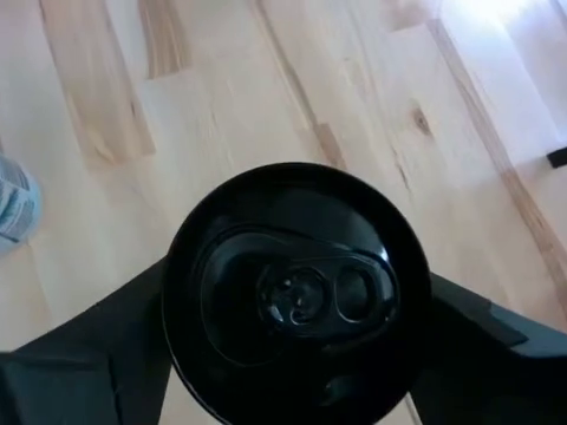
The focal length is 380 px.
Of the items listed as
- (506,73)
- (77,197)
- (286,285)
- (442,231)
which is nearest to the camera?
(286,285)

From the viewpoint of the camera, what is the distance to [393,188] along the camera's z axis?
0.25 metres

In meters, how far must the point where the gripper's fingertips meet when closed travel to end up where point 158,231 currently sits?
0.14

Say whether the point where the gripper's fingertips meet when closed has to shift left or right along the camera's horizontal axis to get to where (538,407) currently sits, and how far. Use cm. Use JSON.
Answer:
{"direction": "right", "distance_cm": 3.4}

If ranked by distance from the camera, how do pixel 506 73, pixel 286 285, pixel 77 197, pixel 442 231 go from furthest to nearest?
pixel 506 73, pixel 442 231, pixel 77 197, pixel 286 285

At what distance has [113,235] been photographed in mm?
220

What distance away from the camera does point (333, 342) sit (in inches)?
2.97

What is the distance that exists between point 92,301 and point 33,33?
0.581 feet

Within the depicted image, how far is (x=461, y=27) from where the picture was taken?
28.2 cm

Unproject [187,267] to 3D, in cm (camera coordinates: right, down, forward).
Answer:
(-1.9, 1.1, 7.6)

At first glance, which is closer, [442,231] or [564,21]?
[442,231]

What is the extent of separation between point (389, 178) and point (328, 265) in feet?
0.62

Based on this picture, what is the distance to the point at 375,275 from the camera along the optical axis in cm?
7.8

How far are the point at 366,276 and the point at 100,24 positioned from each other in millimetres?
254

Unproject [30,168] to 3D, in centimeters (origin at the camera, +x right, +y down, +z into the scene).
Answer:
(-15.3, -2.7, 21.9)

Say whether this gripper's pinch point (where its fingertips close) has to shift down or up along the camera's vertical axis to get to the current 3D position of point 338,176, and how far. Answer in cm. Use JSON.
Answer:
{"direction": "up", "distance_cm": 2.5}

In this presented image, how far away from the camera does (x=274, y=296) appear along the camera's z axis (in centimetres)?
7.4

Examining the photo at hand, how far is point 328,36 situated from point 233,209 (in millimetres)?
226

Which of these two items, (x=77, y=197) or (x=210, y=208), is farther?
(x=77, y=197)

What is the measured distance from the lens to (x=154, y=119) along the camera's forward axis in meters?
0.24

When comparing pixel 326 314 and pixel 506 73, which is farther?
pixel 506 73

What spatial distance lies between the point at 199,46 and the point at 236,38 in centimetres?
2.6

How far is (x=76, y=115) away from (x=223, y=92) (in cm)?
9.4

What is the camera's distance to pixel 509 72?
281mm

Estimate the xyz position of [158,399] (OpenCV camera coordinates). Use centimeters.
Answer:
(-2.7, 4.0, 8.1)

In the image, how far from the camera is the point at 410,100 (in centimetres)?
26.6

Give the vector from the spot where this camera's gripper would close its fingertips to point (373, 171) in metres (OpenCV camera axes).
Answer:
(0.056, -0.044, 0.143)
